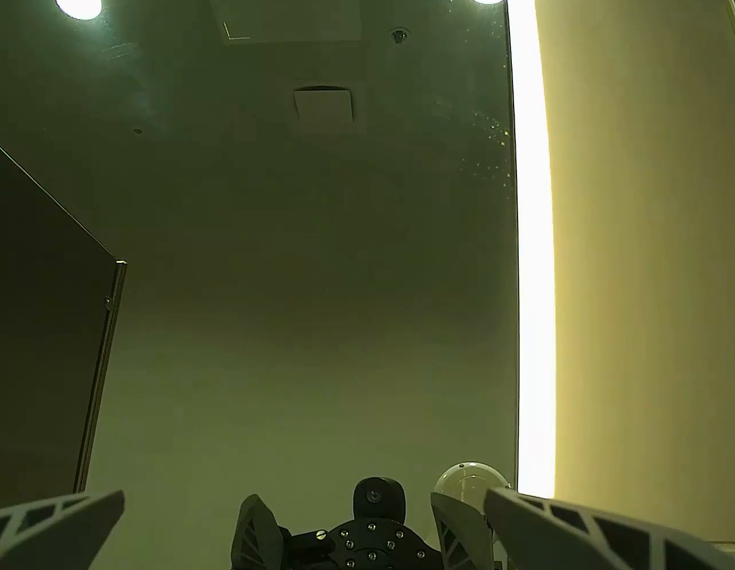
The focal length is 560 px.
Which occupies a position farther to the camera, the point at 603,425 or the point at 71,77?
the point at 71,77

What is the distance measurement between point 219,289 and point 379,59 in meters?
0.745

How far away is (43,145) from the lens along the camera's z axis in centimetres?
160.0

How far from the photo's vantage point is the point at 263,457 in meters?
1.382

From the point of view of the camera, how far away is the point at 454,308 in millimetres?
1513

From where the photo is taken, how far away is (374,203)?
1632mm

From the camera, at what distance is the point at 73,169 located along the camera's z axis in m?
1.690

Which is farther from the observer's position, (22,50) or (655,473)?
(22,50)

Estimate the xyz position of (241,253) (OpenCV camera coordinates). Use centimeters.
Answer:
(-35.3, -9.5, 159.1)

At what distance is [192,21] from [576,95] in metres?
1.317

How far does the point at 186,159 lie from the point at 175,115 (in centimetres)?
17.8

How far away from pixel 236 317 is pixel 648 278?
4.353 feet

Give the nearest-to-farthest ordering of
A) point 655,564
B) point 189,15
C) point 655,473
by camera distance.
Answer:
point 655,564 → point 655,473 → point 189,15

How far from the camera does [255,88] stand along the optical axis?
1520mm

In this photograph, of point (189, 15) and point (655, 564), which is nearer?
point (655, 564)

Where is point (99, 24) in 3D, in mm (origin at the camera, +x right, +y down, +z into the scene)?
(-680, -691, 1377)

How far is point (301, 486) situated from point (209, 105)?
107.2 centimetres

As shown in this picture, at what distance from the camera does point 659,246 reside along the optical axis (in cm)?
30.7

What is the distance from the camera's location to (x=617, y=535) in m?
0.082

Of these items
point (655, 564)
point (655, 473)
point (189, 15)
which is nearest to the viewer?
point (655, 564)

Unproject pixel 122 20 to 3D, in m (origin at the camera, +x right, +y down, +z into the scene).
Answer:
(-0.615, -0.694, 1.376)

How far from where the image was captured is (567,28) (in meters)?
0.361

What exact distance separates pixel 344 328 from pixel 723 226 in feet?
4.040
